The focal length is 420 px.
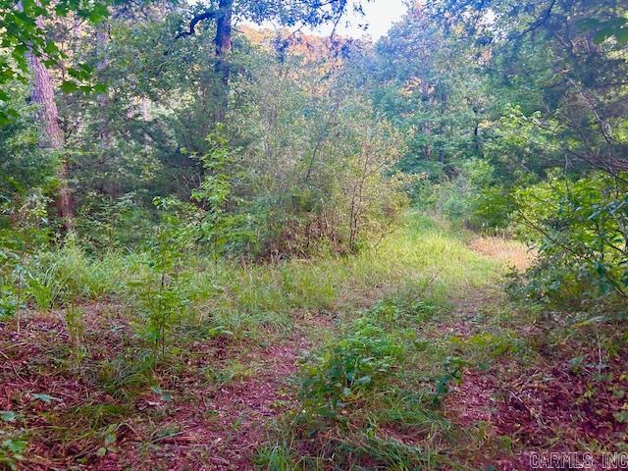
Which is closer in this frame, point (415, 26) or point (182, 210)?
point (182, 210)

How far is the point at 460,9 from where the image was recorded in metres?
4.88

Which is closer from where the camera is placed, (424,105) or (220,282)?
(220,282)

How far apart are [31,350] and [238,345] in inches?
61.4

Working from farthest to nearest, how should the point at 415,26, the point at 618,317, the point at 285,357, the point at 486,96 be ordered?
the point at 415,26 → the point at 486,96 → the point at 285,357 → the point at 618,317

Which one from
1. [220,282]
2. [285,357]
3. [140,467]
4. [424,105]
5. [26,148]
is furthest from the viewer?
[424,105]

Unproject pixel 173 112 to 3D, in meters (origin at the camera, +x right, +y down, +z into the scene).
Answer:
(-3.31, -2.89, 9.88)

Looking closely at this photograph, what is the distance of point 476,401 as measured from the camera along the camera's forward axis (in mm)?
2729

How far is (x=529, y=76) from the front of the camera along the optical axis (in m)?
4.80

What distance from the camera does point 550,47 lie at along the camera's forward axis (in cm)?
409

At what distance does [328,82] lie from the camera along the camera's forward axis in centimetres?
744

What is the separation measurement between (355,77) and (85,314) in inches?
232

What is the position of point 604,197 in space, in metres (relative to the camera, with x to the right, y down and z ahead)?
(2.21, -0.29, 3.20)

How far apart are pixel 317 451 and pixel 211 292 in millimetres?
2430

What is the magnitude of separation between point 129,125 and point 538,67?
8690mm

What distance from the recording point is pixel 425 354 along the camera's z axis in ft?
11.3

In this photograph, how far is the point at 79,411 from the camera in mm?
2510

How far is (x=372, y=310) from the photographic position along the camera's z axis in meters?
4.61

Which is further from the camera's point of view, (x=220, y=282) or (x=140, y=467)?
(x=220, y=282)

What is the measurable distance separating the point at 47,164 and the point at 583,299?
24.0 ft

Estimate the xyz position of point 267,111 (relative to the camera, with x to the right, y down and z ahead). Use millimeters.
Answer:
(-806, -2147, 7277)

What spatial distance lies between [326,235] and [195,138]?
381cm

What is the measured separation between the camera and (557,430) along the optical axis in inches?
91.7
